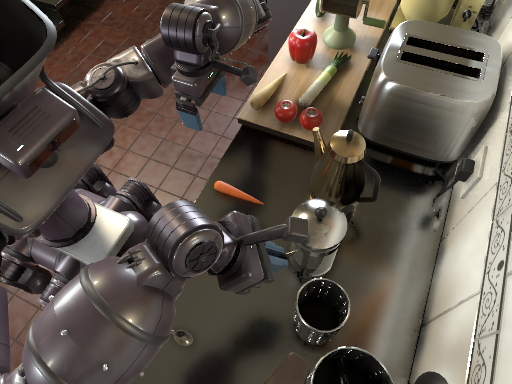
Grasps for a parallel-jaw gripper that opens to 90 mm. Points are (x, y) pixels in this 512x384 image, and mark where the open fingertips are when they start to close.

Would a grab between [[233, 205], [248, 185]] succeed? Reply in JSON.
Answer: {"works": true}

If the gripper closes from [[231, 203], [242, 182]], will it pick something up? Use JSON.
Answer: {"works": true}

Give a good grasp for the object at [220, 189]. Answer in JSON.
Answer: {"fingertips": [[219, 197], [242, 185]]}

